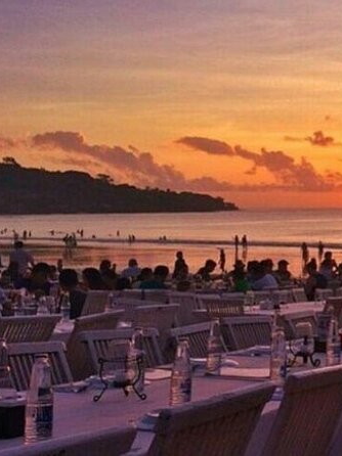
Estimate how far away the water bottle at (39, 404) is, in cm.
387.3
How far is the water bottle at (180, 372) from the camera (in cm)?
471.1
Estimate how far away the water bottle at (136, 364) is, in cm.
490.6
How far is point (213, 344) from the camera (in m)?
5.723
